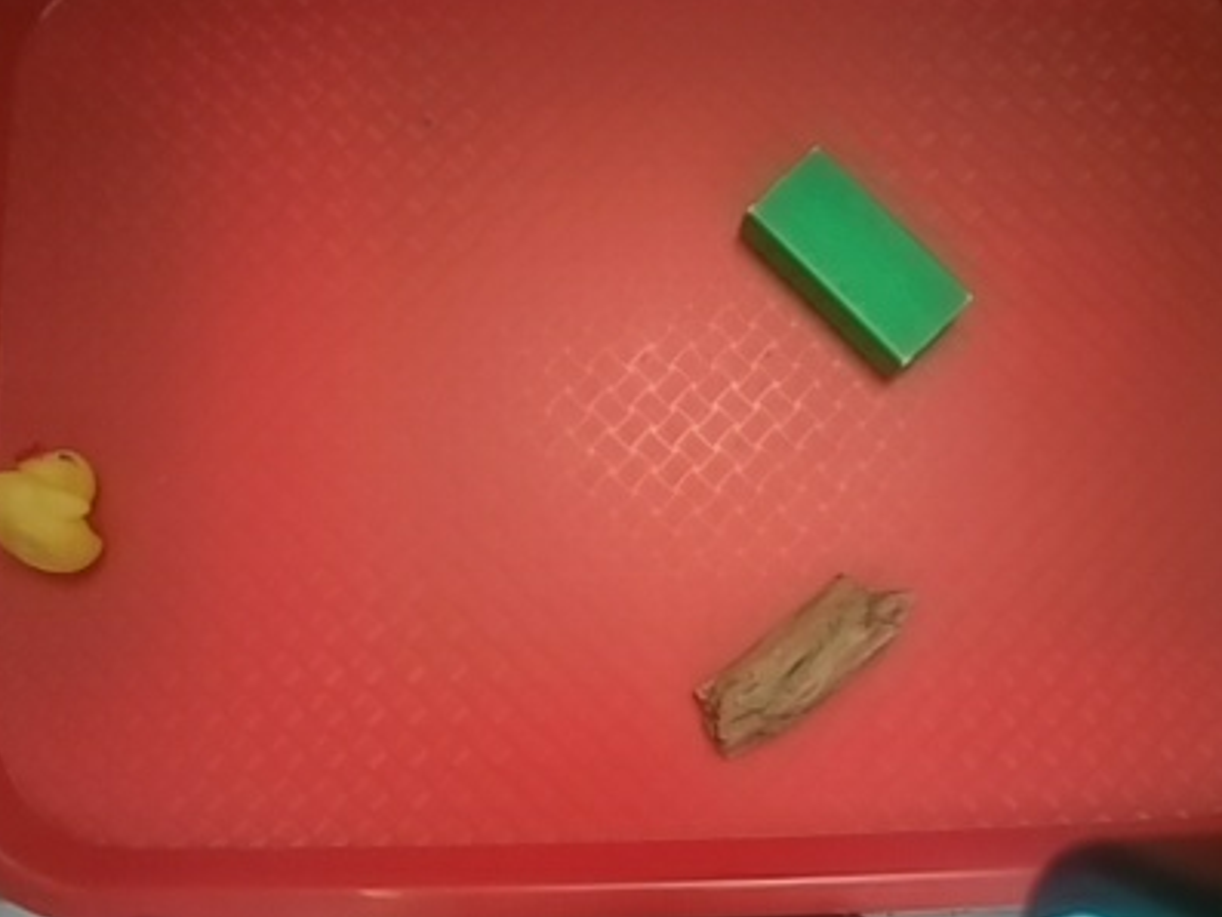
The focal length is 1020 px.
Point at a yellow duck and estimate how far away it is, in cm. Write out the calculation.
Location: (41, 512)
Opposite edges: (33, 455), (44, 575)
Size in pixels = √((44 − 33)² + (575 − 455)²) = 121 px
Physical size ≈ 3.1 cm
Distance = focal length × physical size / size in pixels = 1020 × 3.1 / 121 = 26.1 cm
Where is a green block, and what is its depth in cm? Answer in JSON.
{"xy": [854, 260], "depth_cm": 26.2}
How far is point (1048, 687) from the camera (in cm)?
26.8
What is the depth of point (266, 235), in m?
0.278
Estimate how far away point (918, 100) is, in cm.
27.7
